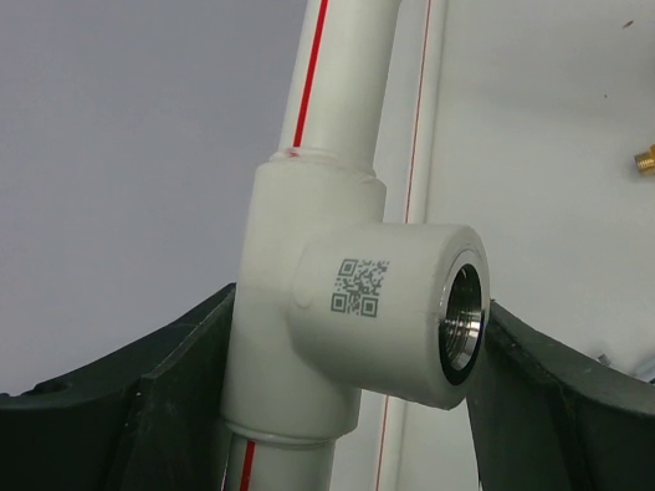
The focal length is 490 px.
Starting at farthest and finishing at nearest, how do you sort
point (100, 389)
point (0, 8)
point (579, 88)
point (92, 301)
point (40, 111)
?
point (92, 301) > point (579, 88) > point (40, 111) > point (0, 8) > point (100, 389)

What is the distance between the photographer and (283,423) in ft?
0.339

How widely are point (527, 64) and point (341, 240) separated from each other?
1.566 ft

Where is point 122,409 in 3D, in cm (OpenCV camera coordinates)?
(-2.9, 2.4, 7.1)

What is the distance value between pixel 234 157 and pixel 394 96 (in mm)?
207

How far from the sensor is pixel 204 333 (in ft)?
0.351

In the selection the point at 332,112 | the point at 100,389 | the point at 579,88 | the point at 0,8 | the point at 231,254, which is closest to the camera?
the point at 100,389

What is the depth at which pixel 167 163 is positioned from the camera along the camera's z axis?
0.514m

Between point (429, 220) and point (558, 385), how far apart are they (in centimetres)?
46.2

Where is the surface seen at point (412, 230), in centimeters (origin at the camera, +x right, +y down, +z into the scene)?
(1.8, -0.3, 10.2)

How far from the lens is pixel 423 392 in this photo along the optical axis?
0.307 feet

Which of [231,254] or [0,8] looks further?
[231,254]

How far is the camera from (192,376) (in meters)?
0.098

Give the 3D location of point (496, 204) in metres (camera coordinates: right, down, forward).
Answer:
(0.171, -0.042, 0.484)

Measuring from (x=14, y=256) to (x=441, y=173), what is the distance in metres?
0.428

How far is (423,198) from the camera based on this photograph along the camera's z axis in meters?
0.533

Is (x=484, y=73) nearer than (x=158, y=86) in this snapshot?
No

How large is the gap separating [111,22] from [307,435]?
0.441 m

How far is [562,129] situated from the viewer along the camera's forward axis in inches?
17.95

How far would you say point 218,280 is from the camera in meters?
0.615

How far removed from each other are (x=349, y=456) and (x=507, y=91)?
0.426 metres

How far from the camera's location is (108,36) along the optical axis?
431 mm

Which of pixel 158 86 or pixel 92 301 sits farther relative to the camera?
pixel 92 301
